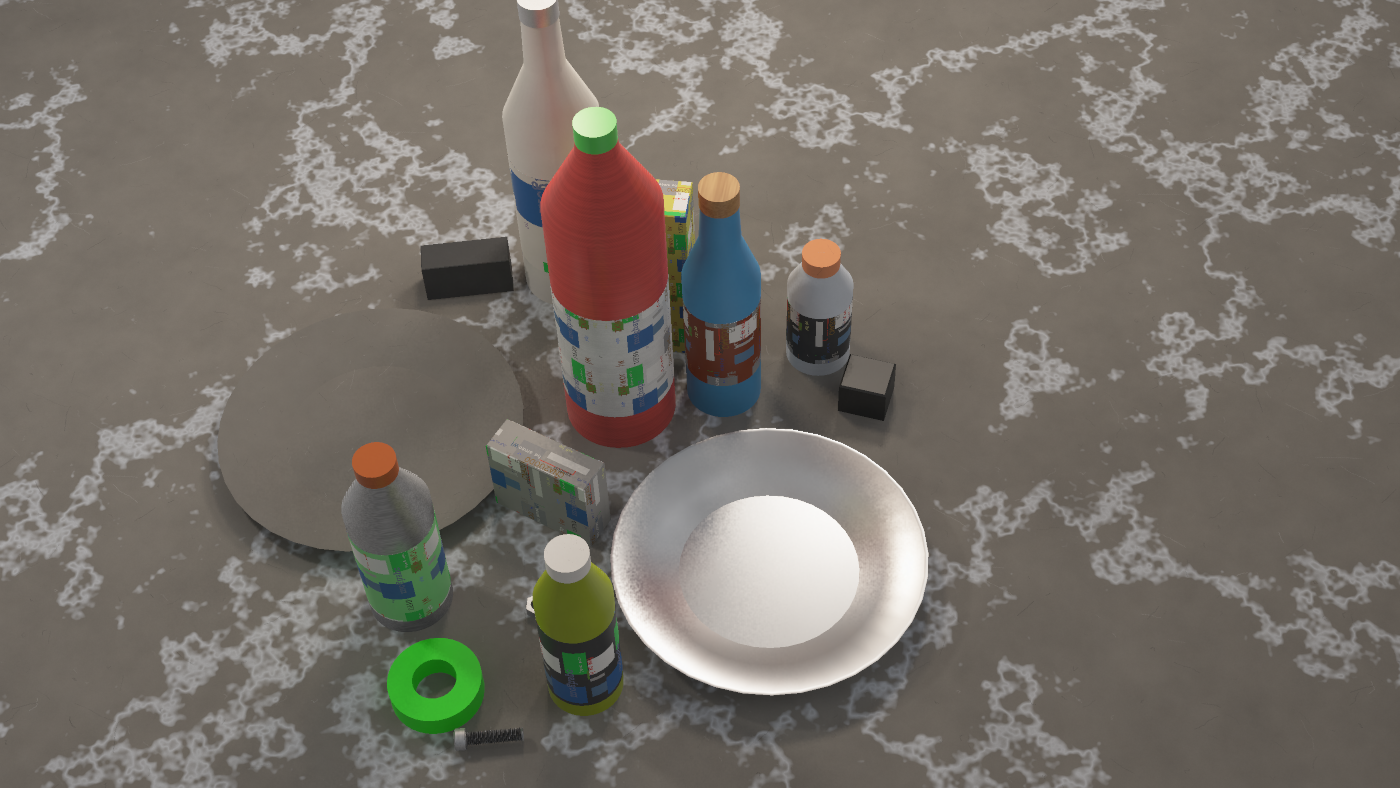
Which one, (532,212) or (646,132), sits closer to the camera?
(532,212)

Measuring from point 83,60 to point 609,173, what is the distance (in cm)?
74.9

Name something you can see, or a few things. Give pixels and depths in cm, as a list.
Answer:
- plate (769, 561): 141.0 cm

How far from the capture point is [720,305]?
139.4 cm

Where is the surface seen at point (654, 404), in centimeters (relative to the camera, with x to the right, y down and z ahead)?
(-3.5, 0.8, 145.9)

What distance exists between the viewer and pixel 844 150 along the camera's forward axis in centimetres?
168.5

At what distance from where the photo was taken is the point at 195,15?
1.824m

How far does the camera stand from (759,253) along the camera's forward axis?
161.0 centimetres

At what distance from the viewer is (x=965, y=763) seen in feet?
4.287

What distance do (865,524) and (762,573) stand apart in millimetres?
89

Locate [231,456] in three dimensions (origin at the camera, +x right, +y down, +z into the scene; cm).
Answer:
(-36.8, 4.9, 147.0)

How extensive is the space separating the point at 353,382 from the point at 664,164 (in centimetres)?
35.3

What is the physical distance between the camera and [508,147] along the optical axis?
1.462 m

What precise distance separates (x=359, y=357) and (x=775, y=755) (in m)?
0.493

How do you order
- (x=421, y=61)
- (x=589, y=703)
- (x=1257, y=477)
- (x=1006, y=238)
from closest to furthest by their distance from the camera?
(x=589, y=703) → (x=1257, y=477) → (x=1006, y=238) → (x=421, y=61)

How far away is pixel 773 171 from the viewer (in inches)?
65.79

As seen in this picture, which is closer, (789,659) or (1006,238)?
(789,659)

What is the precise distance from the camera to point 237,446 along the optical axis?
1477 millimetres
